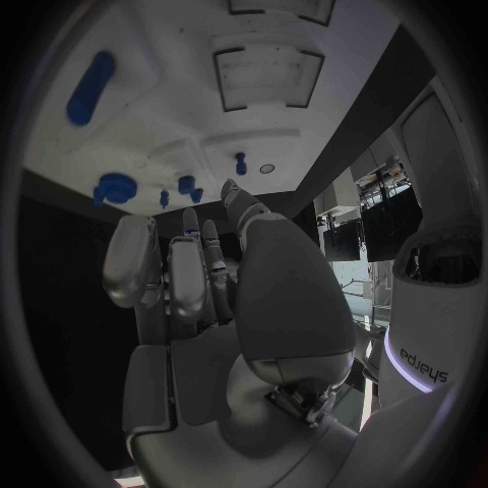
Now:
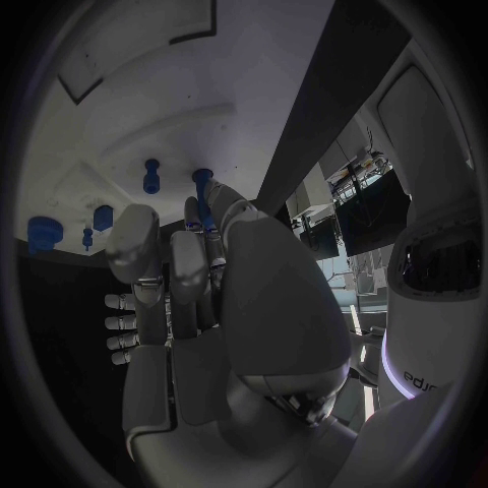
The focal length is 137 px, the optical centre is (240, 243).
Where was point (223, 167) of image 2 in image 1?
[282, 165]
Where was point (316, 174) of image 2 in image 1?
[346, 176]
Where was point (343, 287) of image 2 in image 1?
[360, 294]
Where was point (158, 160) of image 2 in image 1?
[245, 154]
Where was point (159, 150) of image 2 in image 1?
[248, 148]
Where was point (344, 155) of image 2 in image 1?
[374, 161]
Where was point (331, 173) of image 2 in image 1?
[361, 176]
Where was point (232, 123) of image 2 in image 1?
[296, 141]
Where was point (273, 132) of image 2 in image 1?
[318, 148]
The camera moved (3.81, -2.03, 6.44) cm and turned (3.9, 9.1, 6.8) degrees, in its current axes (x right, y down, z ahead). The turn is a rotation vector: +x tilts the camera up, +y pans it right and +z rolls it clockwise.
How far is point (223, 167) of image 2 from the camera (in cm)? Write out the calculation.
Same point in image 1: (282, 165)
Lens distortion: too large to triangulate
Depth: about 13.2 cm
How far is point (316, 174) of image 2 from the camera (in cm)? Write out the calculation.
Same point in image 1: (346, 176)
Lens distortion: too large to triangulate
Depth: about 144.7 cm
